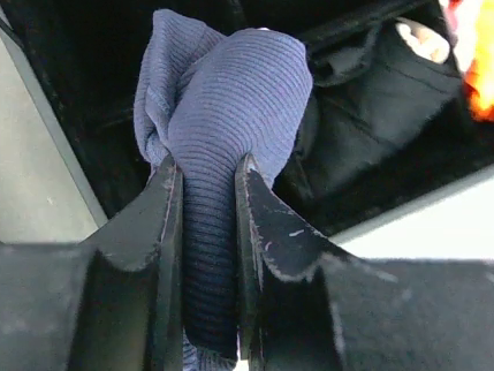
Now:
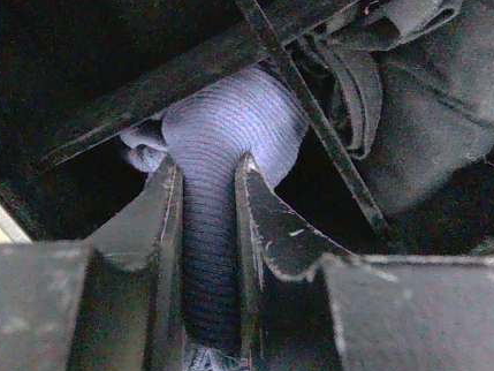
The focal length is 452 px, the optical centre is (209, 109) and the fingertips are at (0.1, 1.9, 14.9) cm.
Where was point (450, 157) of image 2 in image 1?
[357, 160]
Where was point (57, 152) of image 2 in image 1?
[107, 116]
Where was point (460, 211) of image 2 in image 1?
[360, 194]
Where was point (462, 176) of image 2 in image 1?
[363, 176]
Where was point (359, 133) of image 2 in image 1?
[303, 138]
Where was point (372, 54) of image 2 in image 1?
[317, 89]
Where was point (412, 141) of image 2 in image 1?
[335, 148]
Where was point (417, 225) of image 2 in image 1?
[334, 203]
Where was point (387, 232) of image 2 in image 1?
[314, 206]
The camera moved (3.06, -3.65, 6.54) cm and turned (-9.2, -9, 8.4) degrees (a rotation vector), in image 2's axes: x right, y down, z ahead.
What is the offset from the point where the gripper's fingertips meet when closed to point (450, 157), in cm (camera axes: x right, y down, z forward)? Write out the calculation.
In image 1: (357, 160)
Lens distortion: small
Corrected for the turn = (357, 160) rotated by (9.2, 9, -8.4) degrees = (441, 59)
Disparity in y = 59 - 157 = -98 px
Pixels from centre = 59 - 109 = -50 px
Depth = (focal length * move down - pixels from centre * move ahead) / disparity = (452 * (-3.65) - (-50) * 6.54) / (-98) = (-1649.8 - (-327)) / (-98) = -1322.8 / (-98) = 13.5 cm
Right of the camera = (x - centre x) * depth / focal length = (450 - 209) * 13.5 / 452 = 7.2 cm
Down from the camera = (y - centre y) * depth / focal length = (157 - 109) * 13.5 / 452 = 1.4 cm
From the fingertips = (right, down, depth) - fingertips = (7.2, 1.4, 13.5) - (0.1, 1.9, 14.9) = (7.1, -0.5, -1.4) cm
Between the fingers? no
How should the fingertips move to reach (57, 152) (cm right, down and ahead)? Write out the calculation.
In image 1: (107, 116)
Lens distortion: small
Corrected for the turn = (107, 116) rotated by (9.2, 9, -8.4) degrees = (176, 53)
Disparity in x = 176 - 57 = 119 px
Pixels from centre = 176 - 209 = -33 px
Depth = (focal length * move right - pixels from centre * move ahead) / disparity = (452 * 3.06 - (-33) * 6.54) / 119 = (1383.12 - (-215.82)) / 119 = 1598.94 / 119 = 13.4 cm
Right of the camera = (x - centre x) * depth / focal length = (57 - 209) * 13.4 / 452 = -4.5 cm
Down from the camera = (y - centre y) * depth / focal length = (152 - 109) * 13.4 / 452 = 1.3 cm
From the fingertips = (right, down, depth) - fingertips = (-4.5, 1.3, 13.4) - (0.1, 1.9, 14.9) = (-4.6, -0.6, -1.5) cm
Between the fingers? maybe
